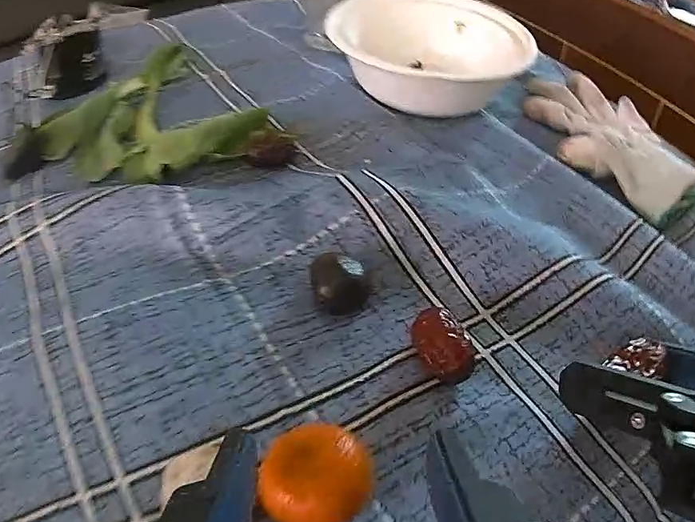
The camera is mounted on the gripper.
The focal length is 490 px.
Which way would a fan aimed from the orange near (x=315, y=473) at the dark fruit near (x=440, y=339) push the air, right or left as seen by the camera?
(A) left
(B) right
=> B
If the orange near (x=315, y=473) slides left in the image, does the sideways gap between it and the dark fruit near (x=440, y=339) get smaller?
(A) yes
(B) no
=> B
